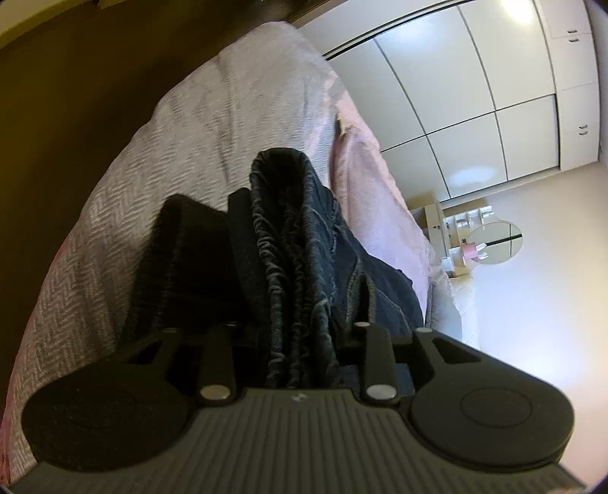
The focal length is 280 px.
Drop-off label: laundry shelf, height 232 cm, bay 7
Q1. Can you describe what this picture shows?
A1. A black gripper is at dark denim-like fabric over a bed with a grey patterned cover, in a room with white cabinets and a round mirror in the background.

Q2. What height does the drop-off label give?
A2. 232 cm

Q3. Does the camera see point [243, 242] from a shorter distance than point [536, 298]? Answer yes or no.
A3. Yes

Q4. Which has the lower depth value, point [173, 144] or point [496, 243]?
A4. point [173, 144]

Q5. Of point [112, 74] and point [498, 146], which has the smaller depth?
A5. point [112, 74]

Q6. Guess how far the bed seen at [190, 144] is from the lens. Answer in millimeters. Just the number.
A6. 338

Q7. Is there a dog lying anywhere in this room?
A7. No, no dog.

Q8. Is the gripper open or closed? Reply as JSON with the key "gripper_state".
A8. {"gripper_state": "closed"}

